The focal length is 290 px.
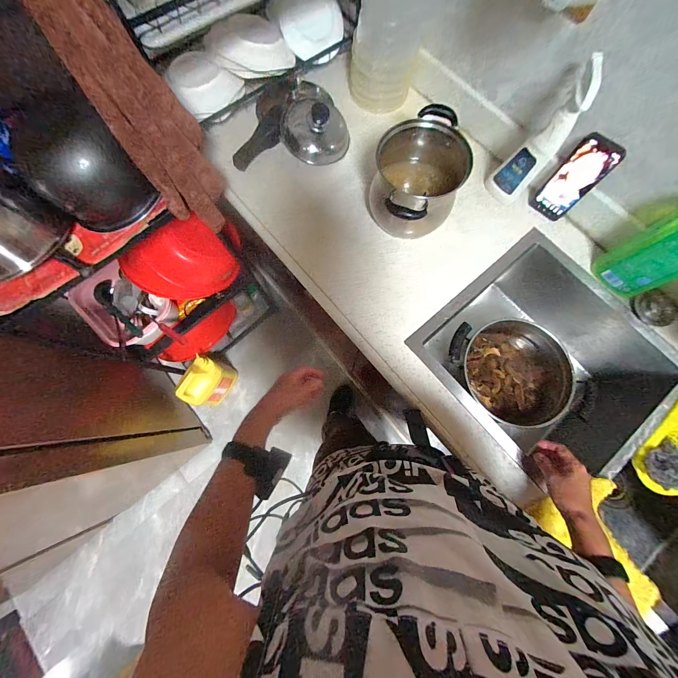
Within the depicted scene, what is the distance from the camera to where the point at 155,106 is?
0.435 meters

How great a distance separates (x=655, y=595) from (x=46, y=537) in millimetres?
1884

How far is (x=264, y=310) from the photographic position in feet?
4.598

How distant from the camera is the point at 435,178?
0.665 meters

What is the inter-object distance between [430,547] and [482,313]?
0.819 metres

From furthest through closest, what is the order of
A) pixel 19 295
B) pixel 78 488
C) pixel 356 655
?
pixel 78 488 > pixel 19 295 > pixel 356 655

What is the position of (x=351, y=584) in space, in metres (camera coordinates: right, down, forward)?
(0.008, 0.157, 0.186)

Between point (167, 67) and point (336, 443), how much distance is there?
0.963 meters

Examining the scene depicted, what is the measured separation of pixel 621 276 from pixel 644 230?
0.350 feet

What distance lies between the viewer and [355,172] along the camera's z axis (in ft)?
2.403

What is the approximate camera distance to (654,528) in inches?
26.35

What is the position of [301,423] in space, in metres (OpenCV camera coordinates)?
(-0.176, 0.398, 1.367)

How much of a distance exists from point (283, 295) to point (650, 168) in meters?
1.212

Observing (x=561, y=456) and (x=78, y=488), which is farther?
(x=78, y=488)

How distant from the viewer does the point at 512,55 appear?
1.978ft

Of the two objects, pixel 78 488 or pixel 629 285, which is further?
pixel 78 488

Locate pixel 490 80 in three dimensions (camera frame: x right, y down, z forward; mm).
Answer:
(346, -588, 664)

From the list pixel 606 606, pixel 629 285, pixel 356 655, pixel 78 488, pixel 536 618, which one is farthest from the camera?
pixel 78 488

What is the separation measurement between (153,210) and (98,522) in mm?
1381

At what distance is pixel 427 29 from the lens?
65.5 centimetres

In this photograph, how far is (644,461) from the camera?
0.577m

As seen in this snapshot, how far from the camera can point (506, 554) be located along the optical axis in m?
0.233
